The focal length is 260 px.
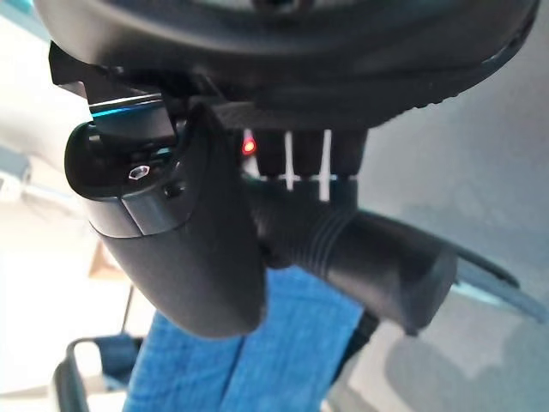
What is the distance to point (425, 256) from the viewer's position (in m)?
0.077

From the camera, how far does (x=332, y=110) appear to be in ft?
0.226

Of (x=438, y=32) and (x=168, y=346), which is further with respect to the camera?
(x=168, y=346)

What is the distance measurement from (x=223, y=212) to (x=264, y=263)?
40 mm

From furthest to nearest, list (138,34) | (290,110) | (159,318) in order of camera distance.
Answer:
(159,318)
(290,110)
(138,34)

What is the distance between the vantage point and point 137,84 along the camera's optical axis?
0.171 feet

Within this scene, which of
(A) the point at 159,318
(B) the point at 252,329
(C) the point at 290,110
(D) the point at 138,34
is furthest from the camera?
(A) the point at 159,318

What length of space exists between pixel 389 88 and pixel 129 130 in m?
0.058

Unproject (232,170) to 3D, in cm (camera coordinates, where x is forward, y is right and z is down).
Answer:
(7.1, -1.1, -1.2)

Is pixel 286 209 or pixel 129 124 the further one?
pixel 286 209

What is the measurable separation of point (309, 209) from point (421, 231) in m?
0.040

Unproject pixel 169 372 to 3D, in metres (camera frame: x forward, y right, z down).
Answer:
(0.171, -0.069, 0.104)

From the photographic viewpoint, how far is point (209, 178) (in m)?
0.061

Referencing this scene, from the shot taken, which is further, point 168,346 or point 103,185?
point 168,346

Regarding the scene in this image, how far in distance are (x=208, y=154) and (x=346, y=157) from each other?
0.253ft

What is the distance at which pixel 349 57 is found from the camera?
0.160ft

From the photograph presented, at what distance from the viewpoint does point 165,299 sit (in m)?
0.073

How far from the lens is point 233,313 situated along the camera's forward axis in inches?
3.32

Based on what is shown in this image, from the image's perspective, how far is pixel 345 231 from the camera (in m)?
0.092

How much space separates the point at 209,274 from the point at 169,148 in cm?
3.4

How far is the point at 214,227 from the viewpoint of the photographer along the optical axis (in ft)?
0.212

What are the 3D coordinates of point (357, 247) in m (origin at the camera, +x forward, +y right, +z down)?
(0.087, 0.029, 0.011)

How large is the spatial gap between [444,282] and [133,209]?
3.39 inches
